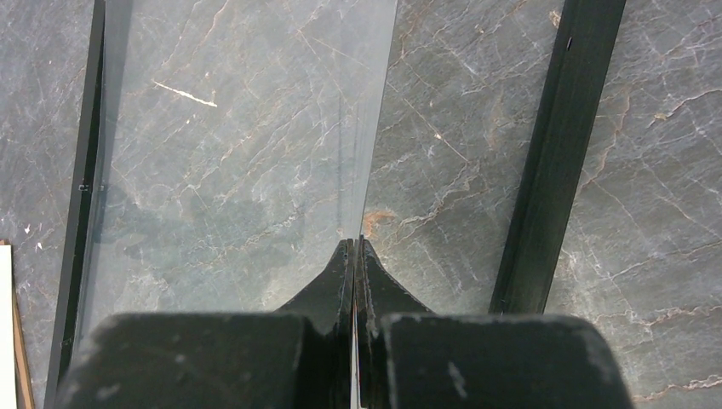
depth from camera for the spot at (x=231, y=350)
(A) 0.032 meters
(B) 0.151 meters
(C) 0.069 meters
A
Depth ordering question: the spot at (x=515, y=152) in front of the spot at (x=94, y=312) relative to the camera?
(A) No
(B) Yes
B
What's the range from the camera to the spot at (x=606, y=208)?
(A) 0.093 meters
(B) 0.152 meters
B
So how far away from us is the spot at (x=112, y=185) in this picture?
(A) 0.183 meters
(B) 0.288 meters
B
